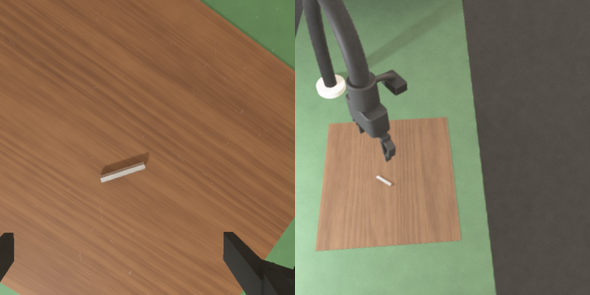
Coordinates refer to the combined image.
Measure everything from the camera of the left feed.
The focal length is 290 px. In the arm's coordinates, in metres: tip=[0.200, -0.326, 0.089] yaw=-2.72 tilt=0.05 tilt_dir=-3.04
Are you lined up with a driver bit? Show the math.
Driver bit: at (122, 172)
Where the gripper would land: (111, 170)
Gap right in the image ≈ 0.011 m
Gap up in the image ≈ 0.000 m
Image right, in the arm's axes = (cos(yaw), sin(yaw)) = (cos(-2.72), sin(-2.72)) = (-0.912, -0.409)
Image up, in the arm's axes = (-sin(yaw), cos(yaw)) = (0.409, -0.912)
Move = gap right × image right + gap up × image up = 0.011 × (-0.912, -0.409) + 0.000 × (0.409, -0.912) = (-0.010, -0.004) m
Goal = tip + move = (0.200, -0.326) + (-0.010, -0.004) = (0.190, -0.330) m
Length of the move = √((-0.010)² + (-0.004)²) = 0.011 m
Lined up (within 0.02 m)? 0.011 < 0.02, so yes
